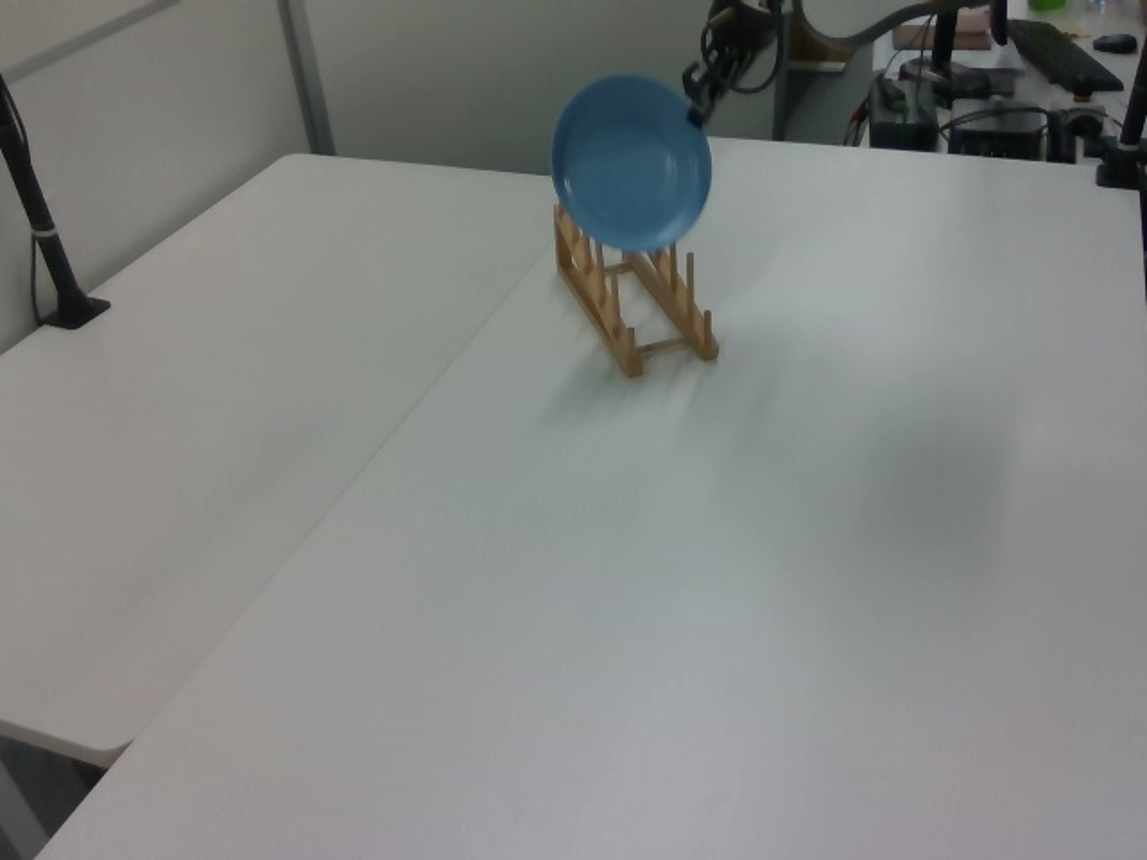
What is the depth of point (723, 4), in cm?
111.0
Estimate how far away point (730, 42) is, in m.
1.13
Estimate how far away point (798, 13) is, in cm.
97.8
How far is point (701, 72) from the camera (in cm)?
115.2
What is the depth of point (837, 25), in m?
0.95
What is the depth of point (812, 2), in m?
0.95
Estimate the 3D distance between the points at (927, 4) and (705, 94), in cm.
30.0
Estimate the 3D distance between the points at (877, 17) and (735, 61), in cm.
24.0
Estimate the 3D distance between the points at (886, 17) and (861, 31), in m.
0.02
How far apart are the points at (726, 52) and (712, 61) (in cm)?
1.7
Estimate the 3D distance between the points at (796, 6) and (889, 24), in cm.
8.4
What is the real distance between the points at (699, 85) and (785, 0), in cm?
12.3
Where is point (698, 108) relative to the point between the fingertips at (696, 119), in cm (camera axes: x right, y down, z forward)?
-0.1, -0.4, -3.0
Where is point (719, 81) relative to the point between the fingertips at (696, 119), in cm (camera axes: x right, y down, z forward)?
1.8, -2.3, -6.4
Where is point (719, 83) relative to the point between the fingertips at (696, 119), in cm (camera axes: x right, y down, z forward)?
1.7, -1.8, -7.2
